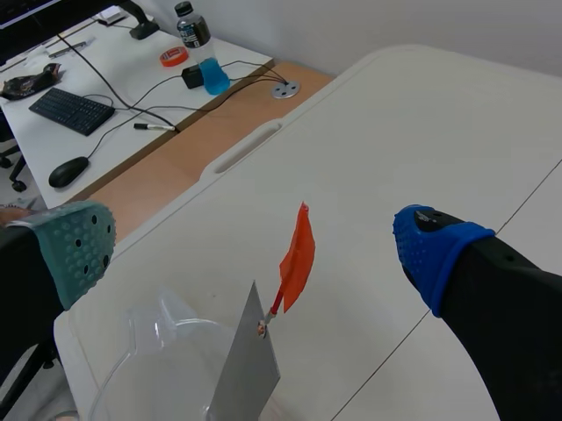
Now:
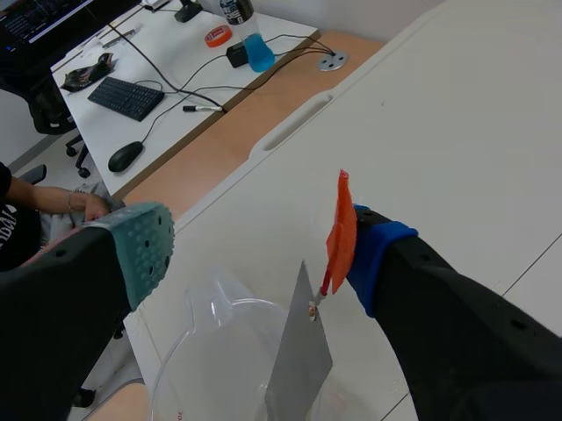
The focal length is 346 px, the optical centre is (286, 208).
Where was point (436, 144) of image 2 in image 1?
[374, 174]
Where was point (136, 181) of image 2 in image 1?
[79, 198]
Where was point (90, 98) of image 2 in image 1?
[31, 108]
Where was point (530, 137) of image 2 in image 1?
[453, 171]
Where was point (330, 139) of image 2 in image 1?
[278, 164]
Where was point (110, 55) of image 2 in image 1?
[57, 66]
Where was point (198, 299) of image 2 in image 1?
[141, 320]
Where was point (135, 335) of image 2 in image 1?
[71, 363]
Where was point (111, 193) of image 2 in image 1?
[50, 208]
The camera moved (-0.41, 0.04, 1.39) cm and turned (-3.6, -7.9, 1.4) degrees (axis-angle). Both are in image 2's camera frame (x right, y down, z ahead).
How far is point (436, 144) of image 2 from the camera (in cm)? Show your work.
Match in image 1: (374, 174)
Lens distortion: small
Corrected for the turn = (374, 174) rotated by (3.6, 7.9, -1.4) degrees = (427, 147)
Disparity in x = 427 − 436 = -9 px, too small to triangulate
Depth ≈ 31.4 cm
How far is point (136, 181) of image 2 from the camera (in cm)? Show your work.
Match in image 1: (79, 198)
Lens distortion: small
Corrected for the turn = (79, 198) rotated by (3.6, 7.9, -1.4) degrees = (138, 182)
Disparity in x = 138 − 136 = 2 px, too small to triangulate
Depth ≈ 84.5 cm
